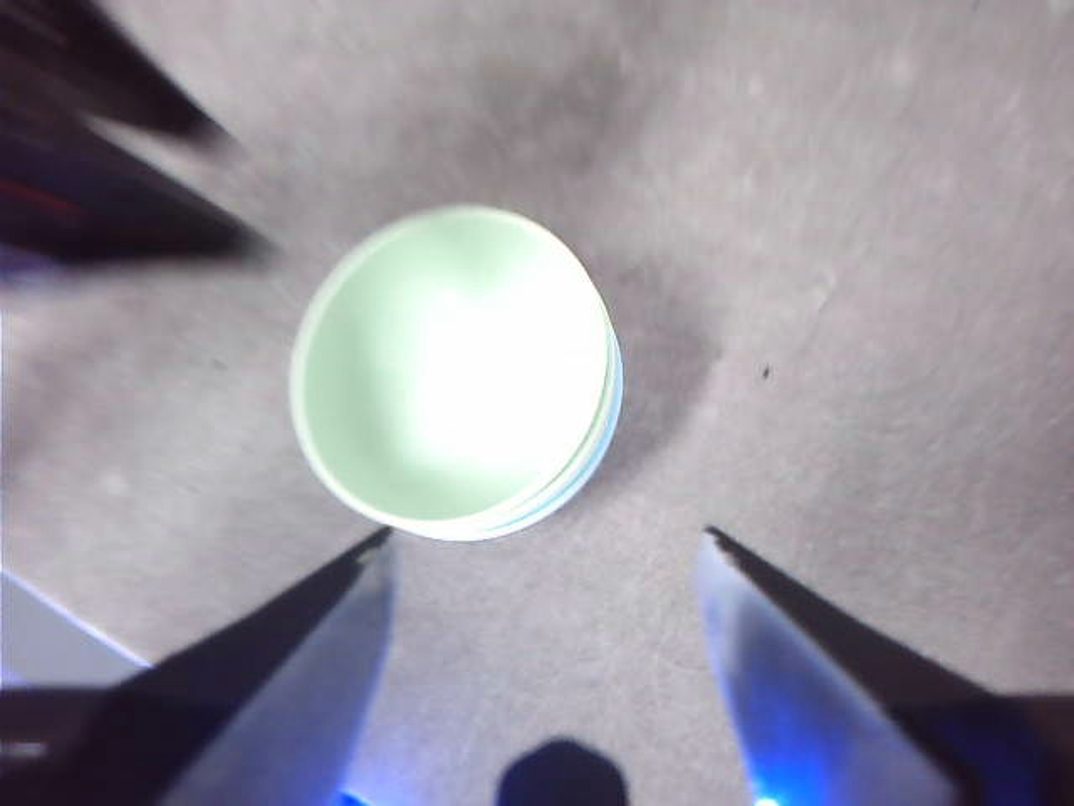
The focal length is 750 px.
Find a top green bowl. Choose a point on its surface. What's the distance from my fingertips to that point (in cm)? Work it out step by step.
Where the fingertips would meet: pixel (549, 546), depth: about 13.4 cm
Top green bowl: pixel (448, 361), depth: about 37.9 cm
Forward = object depth - fingertip depth = 37.9 - 13.4 = 24.5 cm
Right of the fingertips: about -5.1 cm
Down from the fingertips: about -4.5 cm
Total distance = sqrt(forward^2 + right^2 + down^2) = sqrt(24.5^2 + (-5.1)^2 + (-4.5)^2) = 25.4 cm
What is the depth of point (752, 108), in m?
0.41
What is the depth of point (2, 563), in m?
0.42
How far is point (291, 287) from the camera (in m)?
0.44
